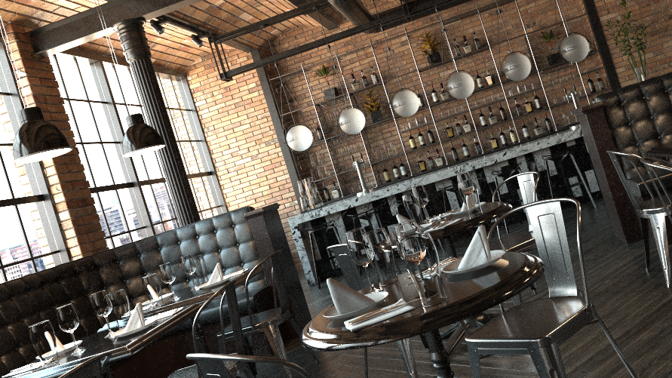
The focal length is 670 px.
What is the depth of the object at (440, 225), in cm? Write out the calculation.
Opposite edges: (424, 229), (461, 218)
Physical size ≈ 22.3 cm
Size in the image = √((461 − 424)² + (229 − 218)²) = 39 px
Depth = focal length × physical size ÷ size in the image = 670 × 22.3 ÷ 39 = 383.1 cm
